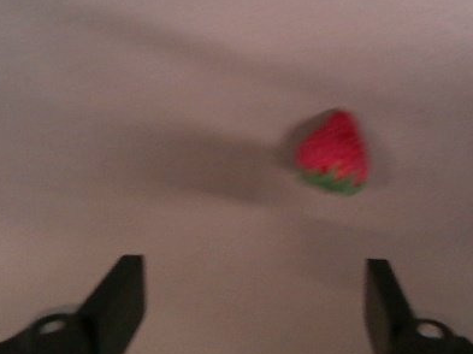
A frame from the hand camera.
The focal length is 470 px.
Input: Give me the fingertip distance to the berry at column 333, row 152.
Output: Around 6.6 cm to the berry at column 333, row 152.
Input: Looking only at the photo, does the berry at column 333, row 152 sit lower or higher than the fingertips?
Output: In the photo, the berry at column 333, row 152 appears higher than the fingertips.
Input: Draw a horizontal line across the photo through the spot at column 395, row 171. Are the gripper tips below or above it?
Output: In the photo, the gripper tips are below the spot at column 395, row 171.
